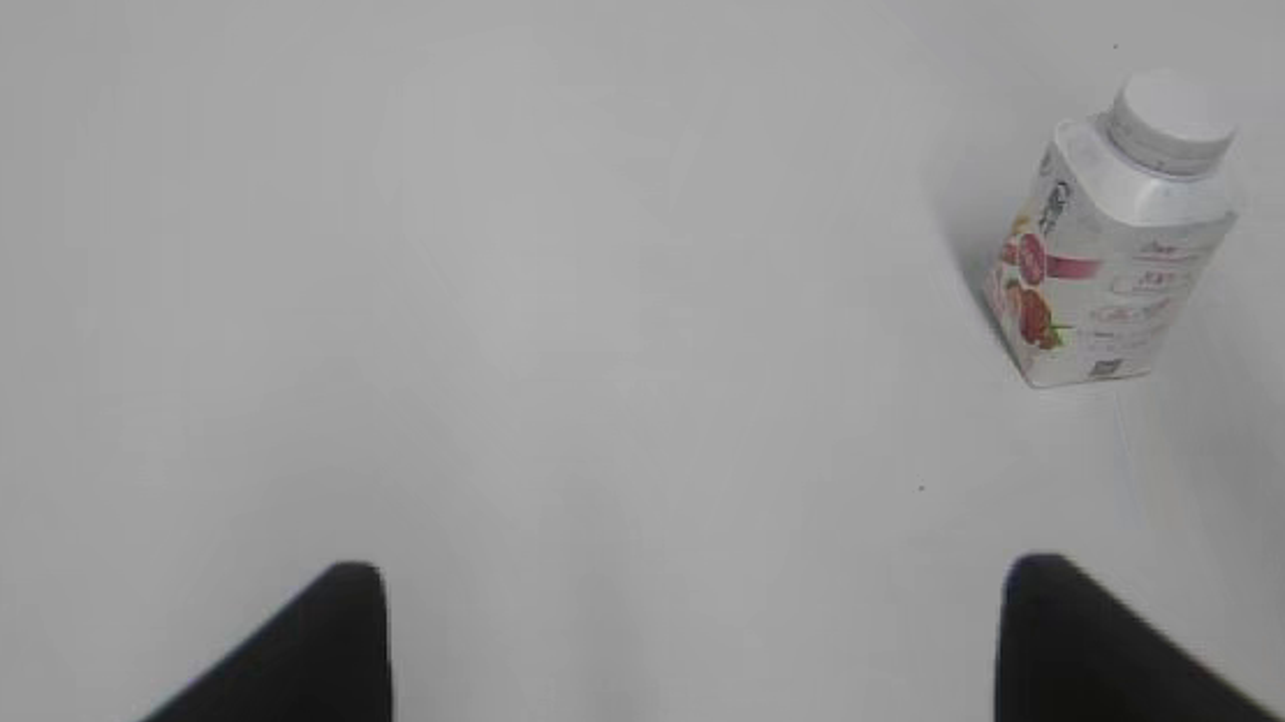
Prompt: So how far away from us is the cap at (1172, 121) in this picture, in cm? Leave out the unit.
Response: 26.4

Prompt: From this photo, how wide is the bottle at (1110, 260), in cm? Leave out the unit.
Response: 4.5

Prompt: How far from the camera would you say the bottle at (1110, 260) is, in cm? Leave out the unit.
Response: 27.5

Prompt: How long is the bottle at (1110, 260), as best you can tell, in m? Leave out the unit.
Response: 0.087

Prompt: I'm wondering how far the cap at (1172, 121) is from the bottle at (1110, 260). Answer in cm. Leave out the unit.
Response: 3.5

